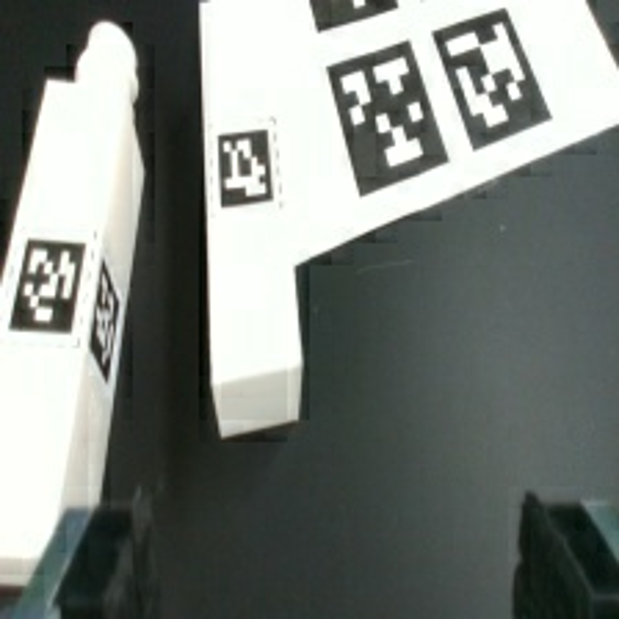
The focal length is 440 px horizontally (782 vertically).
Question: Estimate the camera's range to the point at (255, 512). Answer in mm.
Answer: Looks like 158 millimetres.

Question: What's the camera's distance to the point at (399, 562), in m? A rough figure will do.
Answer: The depth is 0.16 metres.

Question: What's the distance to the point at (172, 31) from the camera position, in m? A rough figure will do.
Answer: I'd say 0.22 metres.

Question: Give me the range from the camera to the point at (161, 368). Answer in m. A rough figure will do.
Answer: The depth is 0.17 metres.

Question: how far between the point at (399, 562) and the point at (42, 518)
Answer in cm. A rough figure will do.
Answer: Around 11 centimetres.

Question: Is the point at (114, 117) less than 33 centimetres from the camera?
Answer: yes

